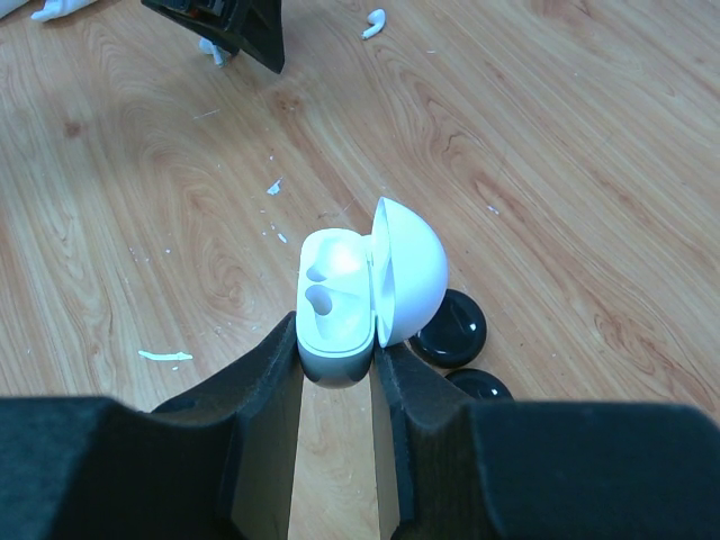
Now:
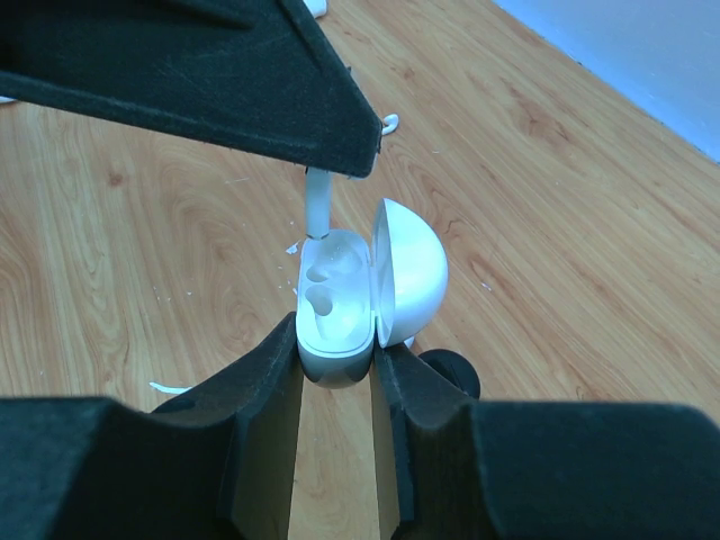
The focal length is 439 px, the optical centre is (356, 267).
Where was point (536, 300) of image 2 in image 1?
[549, 220]
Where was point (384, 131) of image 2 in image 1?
[369, 34]
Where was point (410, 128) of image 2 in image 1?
[399, 25]
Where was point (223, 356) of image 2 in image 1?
[211, 316]
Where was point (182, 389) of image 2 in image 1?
[172, 355]
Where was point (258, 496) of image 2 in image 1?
on the gripper
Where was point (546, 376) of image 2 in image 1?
[560, 306]
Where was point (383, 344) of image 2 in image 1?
on the gripper
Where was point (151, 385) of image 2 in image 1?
[140, 353]
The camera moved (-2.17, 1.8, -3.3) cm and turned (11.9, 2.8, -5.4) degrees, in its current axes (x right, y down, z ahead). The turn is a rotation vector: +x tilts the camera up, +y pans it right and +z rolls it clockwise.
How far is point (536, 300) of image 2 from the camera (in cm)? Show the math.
In image 1: (549, 220)
Lens distortion: small
Corrected for the turn = (549, 220) rotated by (-11.9, -2.8, 5.4) degrees = (524, 329)
Parallax in y = 329 − 300 = 29 px
Pixels from centre = 329 − 267 = 62 px
Depth = (focal length × move down − pixels from centre × move ahead) ÷ parallax = (439 × 1.8 − 62 × (-3.3)) ÷ 29 = (790.2 − (-204.6)) ÷ 29 = 994.8 ÷ 29 = 34.3 cm
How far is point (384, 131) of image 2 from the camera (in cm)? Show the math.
In image 1: (369, 34)
Lens distortion: small
Corrected for the turn = (369, 34) rotated by (-11.9, -2.8, 5.4) degrees = (363, 142)
Parallax in x = 363 − 384 = -21 px
Pixels from centre = 363 − 356 = 7 px
Depth = (focal length × move right − pixels from centre × move ahead) ÷ parallax = (439 × (-2.17) − 7 × (-3.3)) ÷ (-21) = (-952.63 − (-23.1)) ÷ (-21) = -929.53 ÷ (-21) = 44.3 cm
